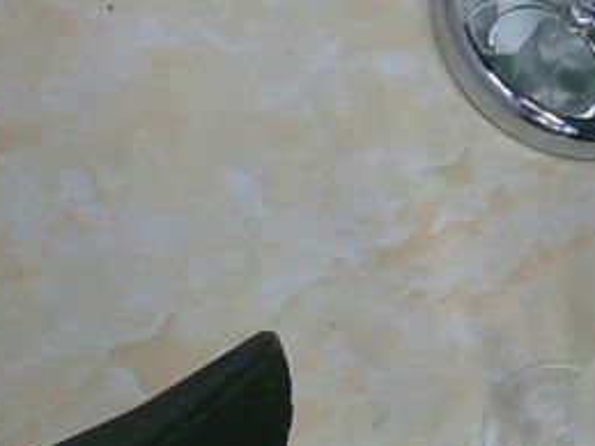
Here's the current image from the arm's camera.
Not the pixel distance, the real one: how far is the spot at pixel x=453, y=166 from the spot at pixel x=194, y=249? around 11.9 cm
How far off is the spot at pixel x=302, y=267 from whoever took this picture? around 44.0 cm
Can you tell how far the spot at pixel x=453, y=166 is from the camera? around 45.5 cm
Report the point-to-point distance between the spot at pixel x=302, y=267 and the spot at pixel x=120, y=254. around 7.3 cm
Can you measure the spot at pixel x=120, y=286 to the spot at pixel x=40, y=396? around 5.1 cm
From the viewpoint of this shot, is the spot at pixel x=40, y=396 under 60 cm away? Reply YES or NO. YES
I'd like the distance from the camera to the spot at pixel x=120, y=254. around 43.8 cm
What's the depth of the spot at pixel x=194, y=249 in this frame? around 44.0 cm
